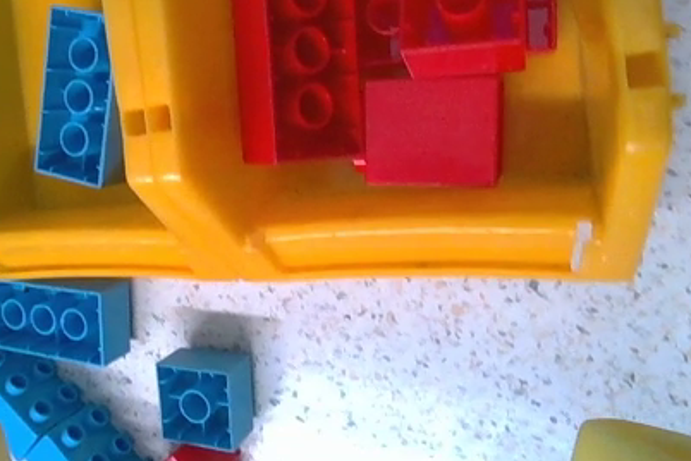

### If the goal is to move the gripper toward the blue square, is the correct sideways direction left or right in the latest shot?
left

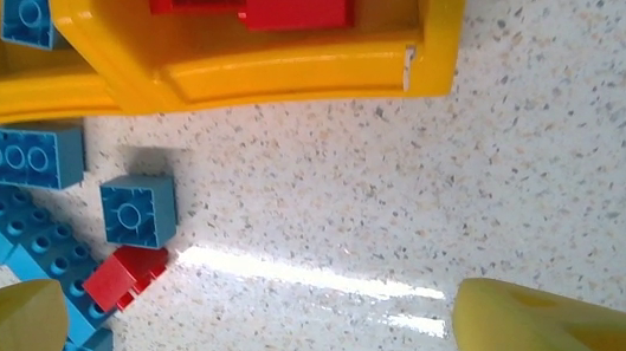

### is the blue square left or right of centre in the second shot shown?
left

